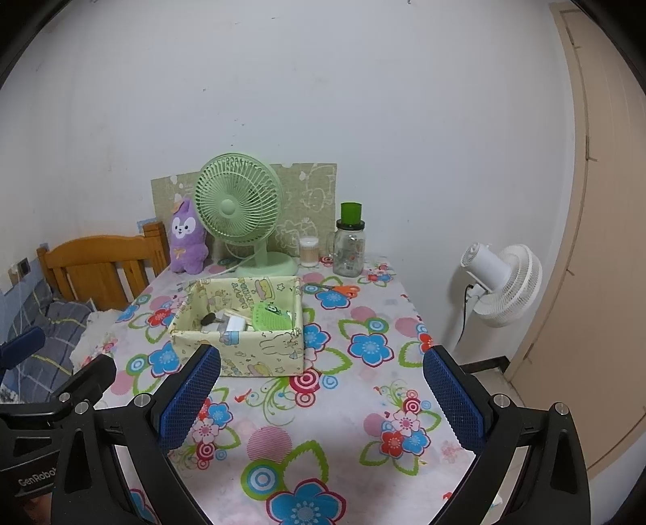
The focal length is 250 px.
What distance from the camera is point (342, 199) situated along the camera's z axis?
2.299ft

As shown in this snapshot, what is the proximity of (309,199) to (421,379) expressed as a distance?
21.88 inches

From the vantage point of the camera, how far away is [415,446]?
25.0cm

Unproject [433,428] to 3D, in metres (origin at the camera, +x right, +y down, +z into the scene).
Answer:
(0.153, 0.207, 0.270)

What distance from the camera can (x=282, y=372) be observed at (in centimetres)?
35.2

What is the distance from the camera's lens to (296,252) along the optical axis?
0.772m

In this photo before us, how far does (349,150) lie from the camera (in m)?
0.631

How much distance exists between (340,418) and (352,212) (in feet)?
1.472

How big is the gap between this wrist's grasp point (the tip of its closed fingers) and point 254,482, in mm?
232

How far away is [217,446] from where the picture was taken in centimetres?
24.7

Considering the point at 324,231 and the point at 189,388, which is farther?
the point at 324,231

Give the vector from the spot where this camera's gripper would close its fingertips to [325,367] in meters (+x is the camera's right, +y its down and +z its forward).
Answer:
(0.006, 0.108, 0.253)

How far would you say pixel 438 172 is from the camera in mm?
661

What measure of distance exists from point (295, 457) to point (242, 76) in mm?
848

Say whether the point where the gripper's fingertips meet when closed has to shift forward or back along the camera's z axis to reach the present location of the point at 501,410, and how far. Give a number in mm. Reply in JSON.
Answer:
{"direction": "back", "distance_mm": 72}

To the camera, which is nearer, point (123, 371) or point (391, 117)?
point (123, 371)

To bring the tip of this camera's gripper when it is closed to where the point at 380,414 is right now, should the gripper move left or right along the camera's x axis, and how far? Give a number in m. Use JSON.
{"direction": "right", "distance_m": 0.081}

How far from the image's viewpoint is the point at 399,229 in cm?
74.8

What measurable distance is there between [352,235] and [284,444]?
1.568ft

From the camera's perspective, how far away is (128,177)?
1.994ft

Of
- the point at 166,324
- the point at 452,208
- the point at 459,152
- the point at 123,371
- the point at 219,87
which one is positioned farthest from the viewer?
the point at 452,208

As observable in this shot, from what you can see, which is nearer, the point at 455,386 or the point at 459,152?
the point at 455,386

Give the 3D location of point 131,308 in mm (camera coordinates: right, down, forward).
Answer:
(-491, 81, 502)

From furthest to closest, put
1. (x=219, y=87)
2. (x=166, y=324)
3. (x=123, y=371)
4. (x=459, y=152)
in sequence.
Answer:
(x=459, y=152) > (x=219, y=87) > (x=166, y=324) > (x=123, y=371)

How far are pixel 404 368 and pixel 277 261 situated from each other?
1.478 feet

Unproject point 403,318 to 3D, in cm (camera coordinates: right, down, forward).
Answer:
(17.2, 8.7, 49.3)

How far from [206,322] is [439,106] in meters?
0.833
